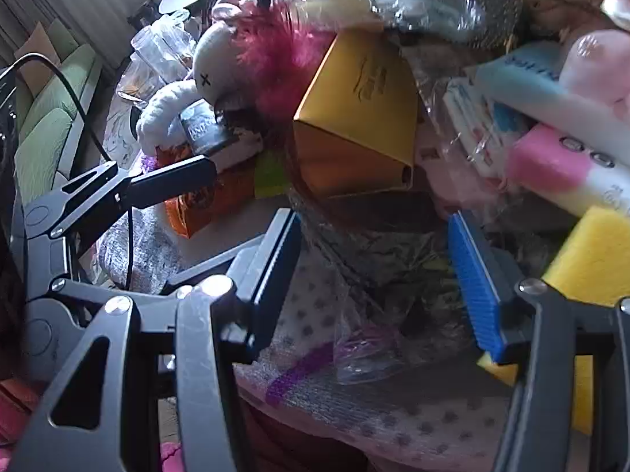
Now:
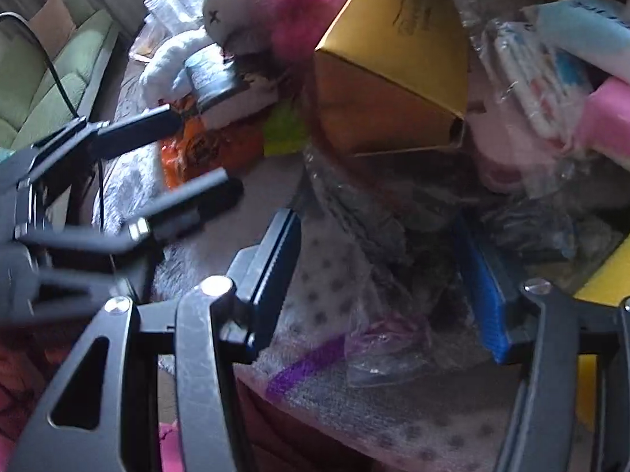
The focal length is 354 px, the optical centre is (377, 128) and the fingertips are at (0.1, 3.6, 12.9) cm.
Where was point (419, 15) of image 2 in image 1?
[375, 80]
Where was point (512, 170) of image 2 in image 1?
[457, 206]
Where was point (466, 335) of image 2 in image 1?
[433, 337]
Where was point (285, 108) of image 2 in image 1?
[270, 158]
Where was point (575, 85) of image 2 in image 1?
[510, 131]
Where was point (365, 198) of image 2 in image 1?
[341, 233]
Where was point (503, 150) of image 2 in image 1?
[449, 189]
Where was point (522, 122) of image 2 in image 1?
[467, 165]
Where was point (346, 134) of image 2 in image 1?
[321, 182]
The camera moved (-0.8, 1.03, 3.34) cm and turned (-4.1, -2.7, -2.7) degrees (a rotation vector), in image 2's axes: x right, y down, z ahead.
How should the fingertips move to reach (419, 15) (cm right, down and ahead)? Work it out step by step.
In image 1: (375, 80)
Lens distortion: too large to triangulate
Estimated depth ~ 14.0 cm
Right of the camera ~ 1.7 cm
Down from the camera ~ -4.7 cm
Offset = (right, down, depth) - fingertips = (1.7, -4.7, 14.0) - (0.1, 3.6, 12.9) = (1.6, -8.3, 1.1) cm
Is that point where the fingertips would close? no
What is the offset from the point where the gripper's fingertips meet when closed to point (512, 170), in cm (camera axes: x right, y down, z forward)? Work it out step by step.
In image 1: (457, 206)
Lens distortion: too large to triangulate
Estimated depth ~ 12.4 cm
Right of the camera ~ 5.0 cm
Down from the camera ~ 1.6 cm
Offset = (right, down, depth) - fingertips = (5.0, 1.6, 12.4) - (0.1, 3.6, 12.9) = (4.9, -2.0, -0.5) cm
Is that point where the fingertips would close? no
